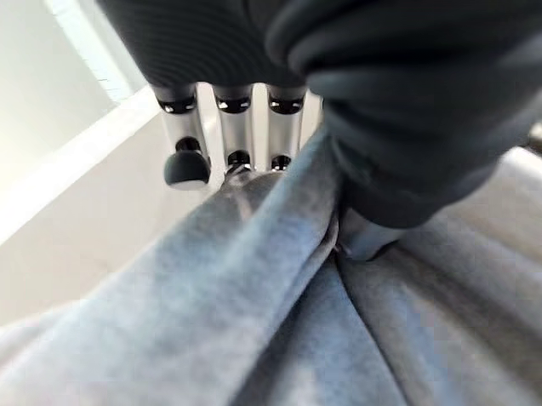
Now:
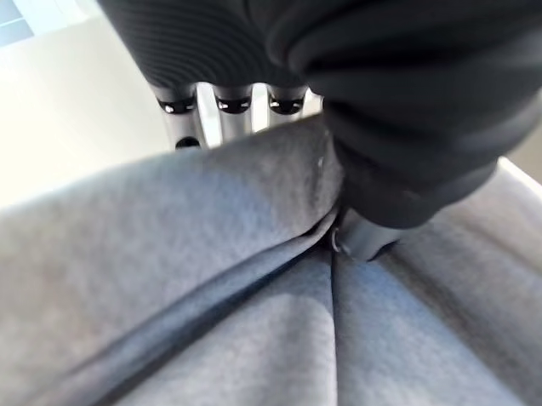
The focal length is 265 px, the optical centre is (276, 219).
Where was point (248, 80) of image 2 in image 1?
on the gripper
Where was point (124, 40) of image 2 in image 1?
on the gripper
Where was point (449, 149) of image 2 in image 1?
on the gripper
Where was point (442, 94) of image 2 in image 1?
on the gripper
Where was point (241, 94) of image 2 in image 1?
on the gripper
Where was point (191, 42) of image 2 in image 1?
on the gripper
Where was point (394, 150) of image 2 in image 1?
on the gripper
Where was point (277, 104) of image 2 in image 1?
on the gripper
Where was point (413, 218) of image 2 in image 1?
on the gripper
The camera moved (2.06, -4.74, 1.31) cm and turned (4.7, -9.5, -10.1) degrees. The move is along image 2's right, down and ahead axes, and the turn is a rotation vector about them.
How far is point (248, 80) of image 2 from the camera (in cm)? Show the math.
Match in image 1: it moves with the camera, so can't triangulate
Estimated depth ≈ 8.8 cm
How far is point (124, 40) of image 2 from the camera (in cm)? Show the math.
Match in image 1: it moves with the camera, so can't triangulate
Estimated depth ≈ 7.2 cm
